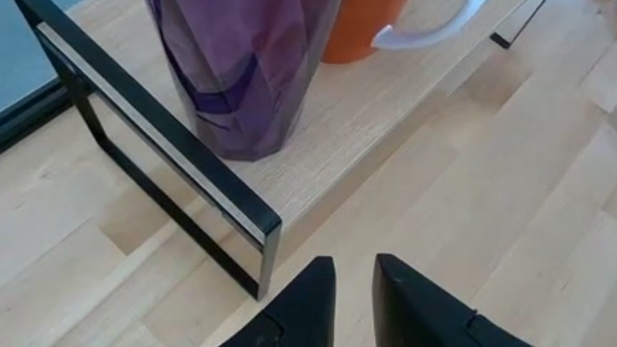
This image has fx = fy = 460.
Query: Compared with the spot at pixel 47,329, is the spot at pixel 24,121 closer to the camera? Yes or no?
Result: no
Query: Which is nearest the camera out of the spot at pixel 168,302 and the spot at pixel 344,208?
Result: spot at pixel 168,302
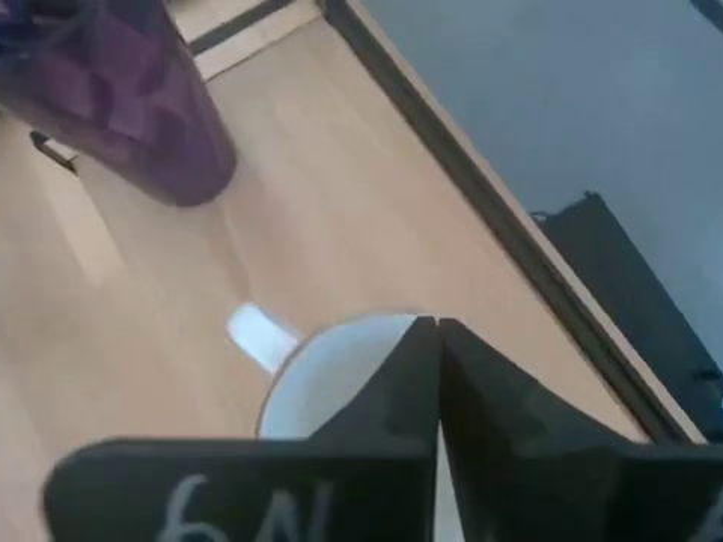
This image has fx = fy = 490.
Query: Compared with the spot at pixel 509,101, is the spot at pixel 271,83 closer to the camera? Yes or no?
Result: yes
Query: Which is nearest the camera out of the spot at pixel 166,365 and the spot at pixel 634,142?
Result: spot at pixel 166,365
